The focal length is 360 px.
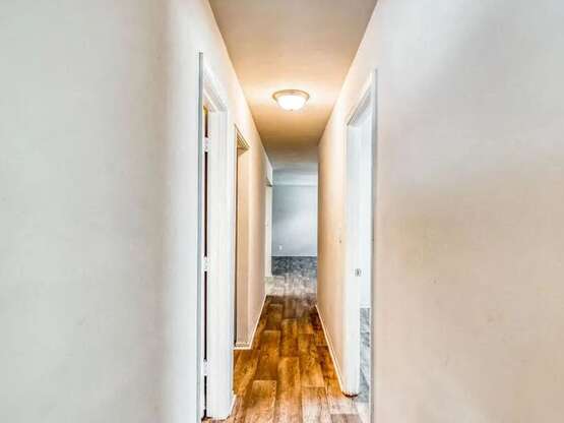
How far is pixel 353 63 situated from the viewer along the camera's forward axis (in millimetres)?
2458

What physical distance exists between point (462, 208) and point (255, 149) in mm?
3656

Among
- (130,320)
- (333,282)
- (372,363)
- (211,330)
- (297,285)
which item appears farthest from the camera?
(297,285)

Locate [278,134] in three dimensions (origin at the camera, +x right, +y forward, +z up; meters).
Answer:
(-0.03, 4.82, 1.03)

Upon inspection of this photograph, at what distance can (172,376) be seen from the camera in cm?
133

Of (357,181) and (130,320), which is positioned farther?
(357,181)

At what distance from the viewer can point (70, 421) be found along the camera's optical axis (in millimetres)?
714

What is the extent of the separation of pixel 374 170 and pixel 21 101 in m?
1.52

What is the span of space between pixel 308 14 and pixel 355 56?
579mm

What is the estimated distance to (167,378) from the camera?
1.27m

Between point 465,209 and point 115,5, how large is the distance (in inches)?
38.8

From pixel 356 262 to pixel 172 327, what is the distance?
68.8 inches

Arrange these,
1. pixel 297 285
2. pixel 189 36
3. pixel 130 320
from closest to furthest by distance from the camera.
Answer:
pixel 130 320 → pixel 189 36 → pixel 297 285

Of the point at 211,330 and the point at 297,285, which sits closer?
the point at 211,330

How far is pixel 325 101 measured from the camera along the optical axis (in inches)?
132

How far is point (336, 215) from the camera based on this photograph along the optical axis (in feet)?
11.1

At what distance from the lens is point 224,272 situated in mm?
2386

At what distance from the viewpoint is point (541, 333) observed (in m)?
0.62

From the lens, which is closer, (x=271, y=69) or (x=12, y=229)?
(x=12, y=229)

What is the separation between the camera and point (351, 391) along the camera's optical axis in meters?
2.69

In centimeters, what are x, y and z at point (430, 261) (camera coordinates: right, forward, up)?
(47, 112, -16)

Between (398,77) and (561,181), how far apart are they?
1011 mm

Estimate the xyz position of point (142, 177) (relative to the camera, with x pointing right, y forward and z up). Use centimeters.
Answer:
(-40, 105, 10)
